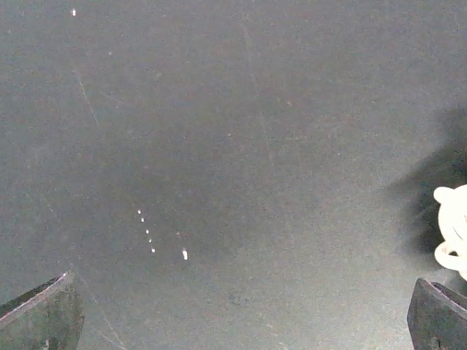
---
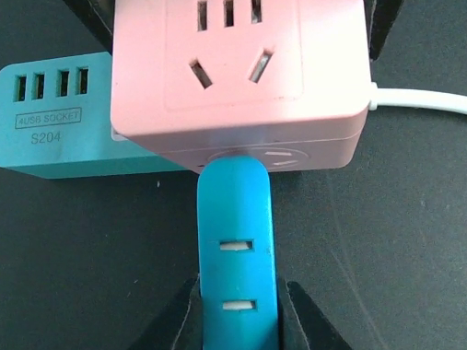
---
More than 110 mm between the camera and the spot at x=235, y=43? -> No
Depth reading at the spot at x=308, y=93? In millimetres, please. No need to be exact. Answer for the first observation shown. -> 258 mm
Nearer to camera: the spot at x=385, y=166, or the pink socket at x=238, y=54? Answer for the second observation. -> The pink socket at x=238, y=54
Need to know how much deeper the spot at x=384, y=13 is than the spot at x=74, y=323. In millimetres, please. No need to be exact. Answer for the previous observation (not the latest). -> 180 mm
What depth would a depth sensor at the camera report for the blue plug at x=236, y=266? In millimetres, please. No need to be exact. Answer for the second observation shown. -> 77 mm
